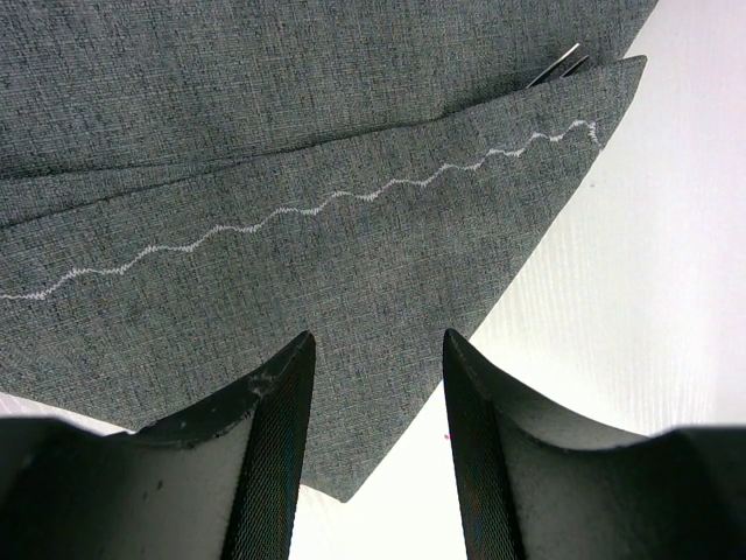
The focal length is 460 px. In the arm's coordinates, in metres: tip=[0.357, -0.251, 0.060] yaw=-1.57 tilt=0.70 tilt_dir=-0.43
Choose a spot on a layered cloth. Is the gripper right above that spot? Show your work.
Layered cloth: pixel (293, 153)
Spot straight below the gripper: (343, 306)
Error right in the picture ≈ -0.018 m
Error up in the picture ≈ 0.059 m
Picture right, in the arm's axes = (cos(yaw), sin(yaw)) = (cos(-1.57), sin(-1.57)) = (0.001, -1.000)
Picture up, in the arm's axes = (-sin(yaw), cos(yaw)) = (1.000, 0.001)
Move = error right · picture right + error up · picture up = -0.018 · (0.001, -1.000) + 0.059 · (1.000, 0.001) = (0.059, 0.018) m
Target = tip + move = (0.357, -0.251) + (0.059, 0.018) = (0.416, -0.233) m
Distance to move = √(0.059² + 0.018²) = 0.062 m
Lined up (within 0.02 m)? 0.062 ≥ 0.02, so no
